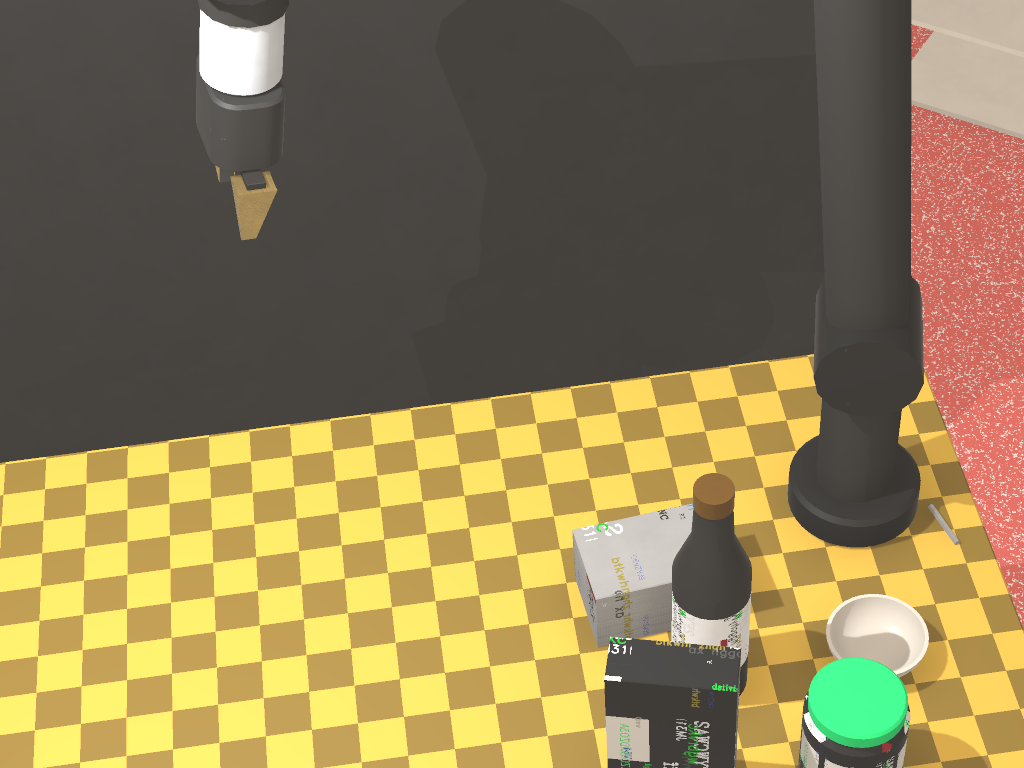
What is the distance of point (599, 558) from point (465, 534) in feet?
0.509

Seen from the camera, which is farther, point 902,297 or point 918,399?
point 918,399

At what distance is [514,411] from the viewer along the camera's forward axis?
1.817m

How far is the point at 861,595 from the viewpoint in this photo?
63.78 inches

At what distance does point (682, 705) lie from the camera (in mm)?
1429

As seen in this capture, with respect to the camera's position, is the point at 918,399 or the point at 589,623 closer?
the point at 589,623

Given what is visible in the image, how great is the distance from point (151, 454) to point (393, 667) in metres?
0.333

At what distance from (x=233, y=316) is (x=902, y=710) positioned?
3.000ft

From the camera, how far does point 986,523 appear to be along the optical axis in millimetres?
2514

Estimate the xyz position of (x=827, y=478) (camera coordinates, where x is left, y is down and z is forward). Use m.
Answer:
(-0.263, 0.079, 1.675)

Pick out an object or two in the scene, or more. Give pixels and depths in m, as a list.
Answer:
- bottle (713, 575): 1.475 m

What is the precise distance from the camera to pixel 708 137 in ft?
6.573

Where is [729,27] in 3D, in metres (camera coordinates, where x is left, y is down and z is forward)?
(-0.207, -0.339, 1.909)

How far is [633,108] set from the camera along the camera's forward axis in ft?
6.446

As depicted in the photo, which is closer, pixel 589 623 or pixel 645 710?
pixel 645 710

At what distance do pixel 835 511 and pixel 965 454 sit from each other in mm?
977

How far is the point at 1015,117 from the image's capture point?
304.1cm

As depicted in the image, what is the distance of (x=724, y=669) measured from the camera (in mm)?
1420
